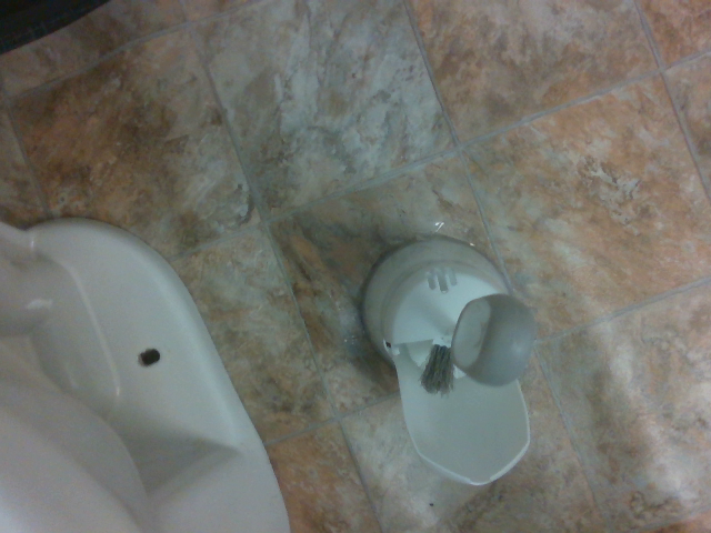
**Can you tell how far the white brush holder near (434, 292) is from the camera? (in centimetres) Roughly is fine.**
46

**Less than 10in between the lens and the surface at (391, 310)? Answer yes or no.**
No

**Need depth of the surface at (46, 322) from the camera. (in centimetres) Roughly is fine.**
63

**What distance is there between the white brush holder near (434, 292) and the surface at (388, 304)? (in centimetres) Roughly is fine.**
5

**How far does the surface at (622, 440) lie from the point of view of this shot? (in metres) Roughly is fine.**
0.62

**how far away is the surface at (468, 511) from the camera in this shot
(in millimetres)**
631

